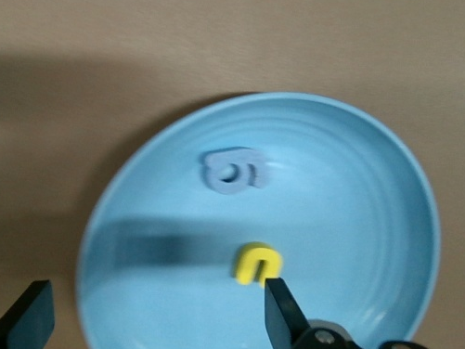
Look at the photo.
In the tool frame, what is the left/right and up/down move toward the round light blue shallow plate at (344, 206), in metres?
Move the gripper 0.106 metres to the right and 0.023 metres up.

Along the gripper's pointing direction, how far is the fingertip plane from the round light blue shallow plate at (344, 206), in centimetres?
Close to 4.7 centimetres.

